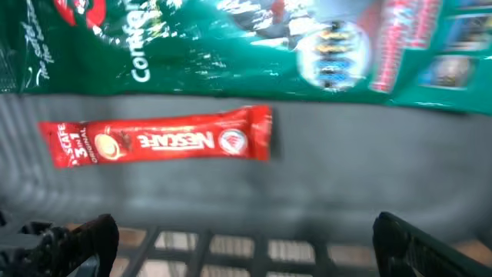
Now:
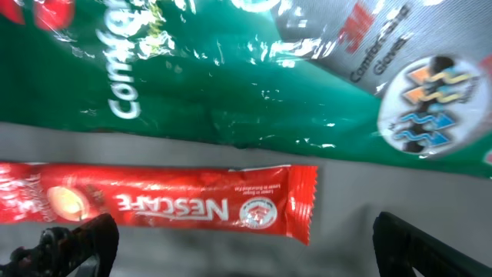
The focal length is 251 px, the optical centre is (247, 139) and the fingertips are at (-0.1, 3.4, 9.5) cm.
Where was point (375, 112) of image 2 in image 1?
[297, 62]
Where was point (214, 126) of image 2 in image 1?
[198, 82]
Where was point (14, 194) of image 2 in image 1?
[72, 143]
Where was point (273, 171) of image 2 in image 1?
[239, 110]
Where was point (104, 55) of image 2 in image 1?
[126, 40]
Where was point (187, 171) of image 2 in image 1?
[183, 116]
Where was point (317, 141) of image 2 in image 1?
[265, 86]
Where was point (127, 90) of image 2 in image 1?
[141, 62]
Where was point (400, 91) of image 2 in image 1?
[311, 47]
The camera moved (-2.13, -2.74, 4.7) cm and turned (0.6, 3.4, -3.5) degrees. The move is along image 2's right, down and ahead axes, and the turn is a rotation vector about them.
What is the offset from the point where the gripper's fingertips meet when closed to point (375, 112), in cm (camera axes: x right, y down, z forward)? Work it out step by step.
Match in image 1: (297, 62)
Lens distortion: small
Without the rotation = (297, 62) rotated by (-0.6, -3.4, 3.5) degrees = (286, 68)
Parallax in x = 286 - 375 = -89 px
Pixels from centre = 286 - 247 = 39 px
Depth = (focal length * move right - pixels from centre * move ahead) / parallax = (251 * (-2.13) - 39 * 4.7) / (-89) = (-534.63 - 183.3) / (-89) = -717.93 / (-89) = 8.1 cm
Right of the camera = (x - centre x) * depth / focal length = (375 - 247) * 8.1 / 251 = 4.1 cm
Down from the camera = (y - centre y) * depth / focal length = (112 - 139) * 8.1 / 251 = -0.9 cm
Offset = (right, down, depth) - fingertips = (4.1, -0.9, 8.1) - (-0.1, 3.4, 9.5) = (4.2, -4.3, -1.4) cm
Would the fingertips close on that exact spot? no
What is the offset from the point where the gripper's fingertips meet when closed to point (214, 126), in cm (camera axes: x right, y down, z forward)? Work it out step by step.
Match in image 1: (198, 82)
Lens distortion: small
Without the rotation = (198, 82) rotated by (-0.6, -3.4, 3.5) degrees = (186, 81)
Parallax in y = 81 - 126 = -45 px
Pixels from centre = 81 - 139 = -58 px
Depth = (focal length * move down - pixels from centre * move ahead) / parallax = (251 * (-2.74) - (-58) * 4.7) / (-45) = (-687.74 - (-272.6)) / (-45) = -415.14 / (-45) = 9.2 cm
Right of the camera = (x - centre x) * depth / focal length = (214 - 247) * 9.2 / 251 = -1.2 cm
Down from the camera = (y - centre y) * depth / focal length = (126 - 139) * 9.2 / 251 = -0.5 cm
Offset = (right, down, depth) - fingertips = (-1.2, -0.5, 9.2) - (-0.1, 3.4, 9.5) = (-1.1, -3.9, -0.3) cm
Would the fingertips close on that exact spot? no
